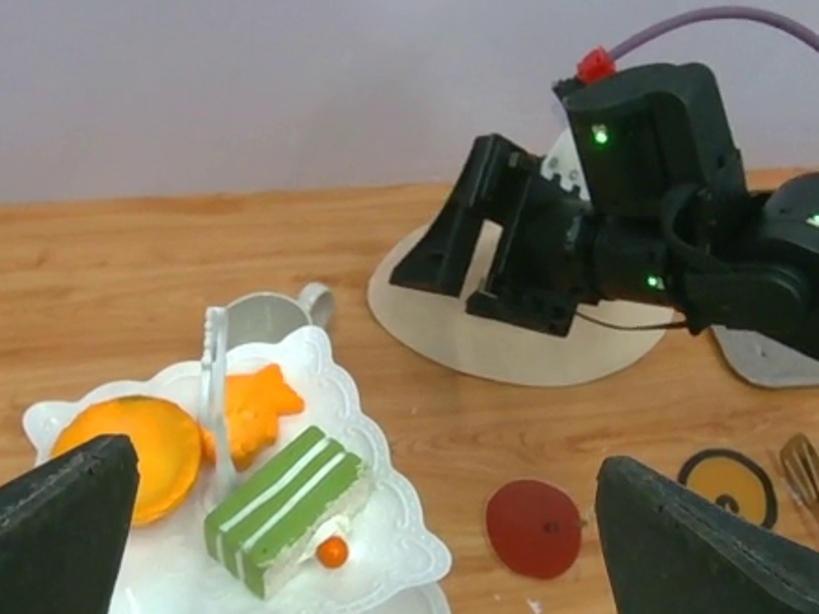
Q1. Which way, left or right, should the round orange pastry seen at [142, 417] be dragged across the image to reach the green striped cake?
A1. Right.

Q2. So if the arm pushes the gripper 150 millimeters forward, do the fingertips end up past the round orange pastry or not?
A2. Yes.

